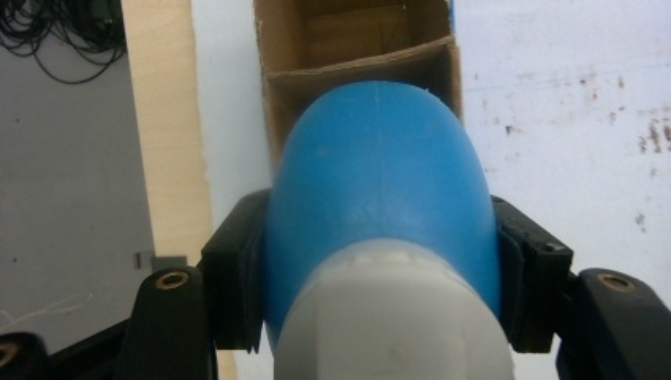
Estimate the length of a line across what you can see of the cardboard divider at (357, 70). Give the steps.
Real size: about 9.7 cm
Opposite edges: (263, 82), (458, 59)
Apparent size = sqrt((458 - 263)^2 + (82 - 59)^2) = 196 px
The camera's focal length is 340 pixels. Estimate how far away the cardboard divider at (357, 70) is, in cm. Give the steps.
Depth = focal length * real size / apparent size = 340 * 9.7 / 196 = 16.8 cm
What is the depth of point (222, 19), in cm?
35.2
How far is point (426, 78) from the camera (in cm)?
20.0
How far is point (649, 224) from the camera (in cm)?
31.2
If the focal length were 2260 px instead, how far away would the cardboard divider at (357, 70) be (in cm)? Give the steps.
Depth = focal length * real size / apparent size = 2260 * 9.7 / 196 = 111.8 cm
